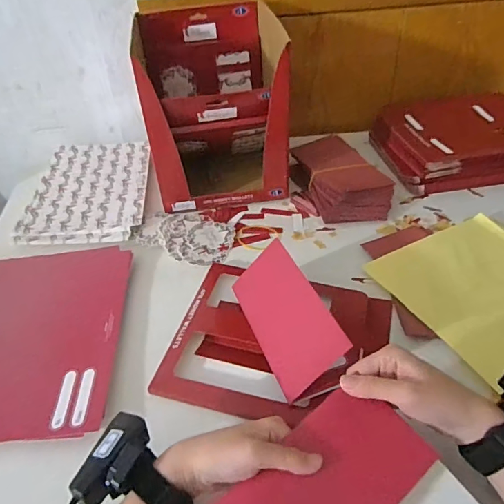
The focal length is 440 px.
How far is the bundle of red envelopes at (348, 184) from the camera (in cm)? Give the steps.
Edges: (295, 147), (385, 220)
True size ≈ 19.0 cm
Size in pixels = √((385 - 295)² + (220 - 147)²) = 116 px
Depth = focal length · true size / size in pixels = 440 · 19.0 / 116 = 72.1 cm
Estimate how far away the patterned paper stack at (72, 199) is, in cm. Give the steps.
Edges: (16, 222), (142, 222)
True size ≈ 21.2 cm
Size in pixels = 142 - 16 = 126 px
Depth = focal length · true size / size in pixels = 440 · 21.2 / 126 = 74.0 cm
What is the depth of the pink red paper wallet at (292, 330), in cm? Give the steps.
Edges: (249, 266), (322, 375)
True size ≈ 14.0 cm
Size in pixels = √((322 - 249)² + (375 - 266)²) = 131 px
Depth = focal length · true size / size in pixels = 440 · 14.0 / 131 = 47.0 cm
